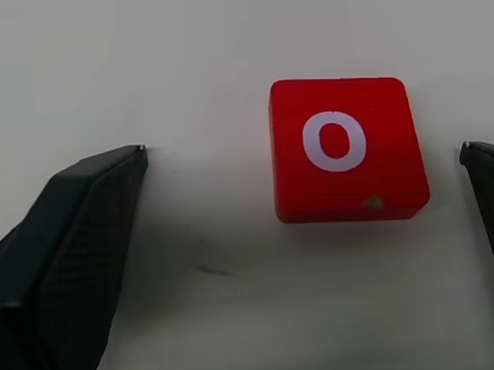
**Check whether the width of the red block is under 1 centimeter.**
no

